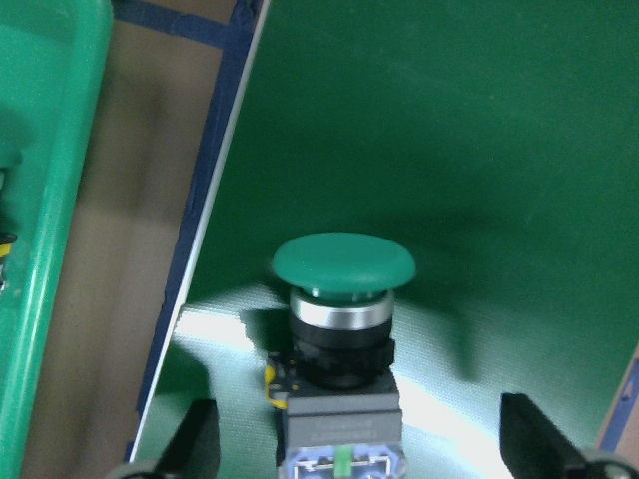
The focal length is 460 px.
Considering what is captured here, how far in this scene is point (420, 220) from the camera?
14.5 cm

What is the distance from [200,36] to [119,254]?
0.100m

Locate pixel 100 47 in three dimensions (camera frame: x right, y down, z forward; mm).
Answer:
(-80, -70, 168)

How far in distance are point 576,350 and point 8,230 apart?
226 millimetres

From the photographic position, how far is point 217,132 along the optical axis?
20.1cm

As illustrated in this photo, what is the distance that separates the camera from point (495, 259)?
14.9 centimetres

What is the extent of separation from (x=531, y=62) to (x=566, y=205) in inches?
1.79

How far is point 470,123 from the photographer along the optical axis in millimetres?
141

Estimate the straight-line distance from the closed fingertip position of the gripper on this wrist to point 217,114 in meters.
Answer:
0.131

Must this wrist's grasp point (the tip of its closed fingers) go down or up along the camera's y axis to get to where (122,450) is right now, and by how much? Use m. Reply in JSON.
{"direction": "down", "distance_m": 0.043}

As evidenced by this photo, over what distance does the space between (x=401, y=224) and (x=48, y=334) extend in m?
0.168

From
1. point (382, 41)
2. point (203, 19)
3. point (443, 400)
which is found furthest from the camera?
point (203, 19)

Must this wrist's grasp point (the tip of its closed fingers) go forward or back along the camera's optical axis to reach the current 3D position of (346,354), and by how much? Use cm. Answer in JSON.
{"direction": "back", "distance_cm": 3.2}

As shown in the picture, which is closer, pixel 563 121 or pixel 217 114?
pixel 563 121

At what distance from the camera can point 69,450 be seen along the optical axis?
0.219m

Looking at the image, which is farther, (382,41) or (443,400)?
(443,400)

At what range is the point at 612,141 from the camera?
0.145 metres

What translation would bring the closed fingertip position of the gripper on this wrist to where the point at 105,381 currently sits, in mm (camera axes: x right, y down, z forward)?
(-112, 8, 55)

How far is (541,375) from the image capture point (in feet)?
0.511

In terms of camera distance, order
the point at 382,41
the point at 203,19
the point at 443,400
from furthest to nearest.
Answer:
the point at 203,19, the point at 443,400, the point at 382,41

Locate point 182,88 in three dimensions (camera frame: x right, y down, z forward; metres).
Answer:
(-0.059, -0.064, 0.196)

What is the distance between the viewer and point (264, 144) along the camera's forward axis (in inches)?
5.39

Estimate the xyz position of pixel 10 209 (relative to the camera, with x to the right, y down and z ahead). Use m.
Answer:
(-0.132, -0.013, 0.196)

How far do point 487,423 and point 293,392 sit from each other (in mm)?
73

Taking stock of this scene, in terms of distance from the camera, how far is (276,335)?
0.148m

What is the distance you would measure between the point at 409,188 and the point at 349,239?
0.080 feet

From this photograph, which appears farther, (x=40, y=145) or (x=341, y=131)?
(x=40, y=145)
